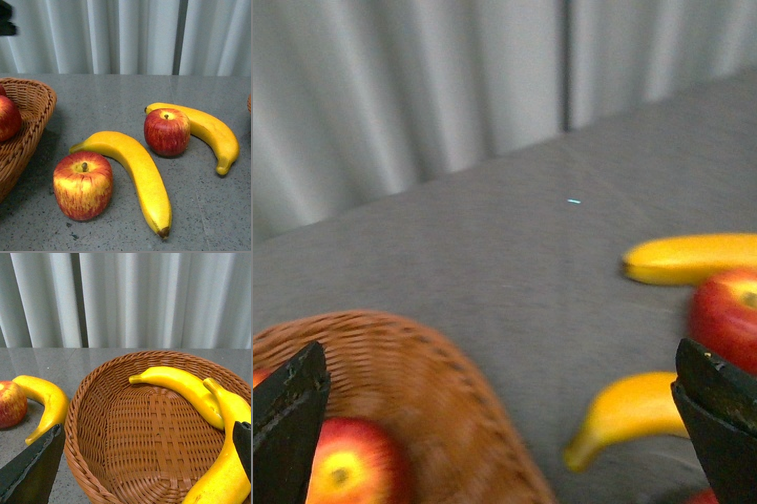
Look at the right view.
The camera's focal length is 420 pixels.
Is the apple at (345,462) left or right of the gripper, and by how much, in inches? A rough figure will do. Count right as positive.
-3
In the gripper's own frame, where vertically is the apple at (345,462) compared with the gripper's line of pointing, in inches? A rough figure will do. Count down as positive.
5
